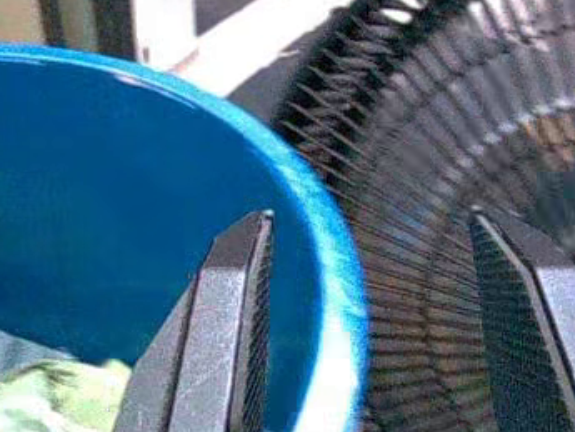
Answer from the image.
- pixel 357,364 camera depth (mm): 181
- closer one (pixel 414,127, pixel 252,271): pixel 252,271
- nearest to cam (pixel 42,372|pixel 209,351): pixel 209,351
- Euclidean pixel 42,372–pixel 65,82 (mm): 145
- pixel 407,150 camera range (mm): 291
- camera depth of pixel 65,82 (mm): 318
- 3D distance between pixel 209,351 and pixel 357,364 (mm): 108
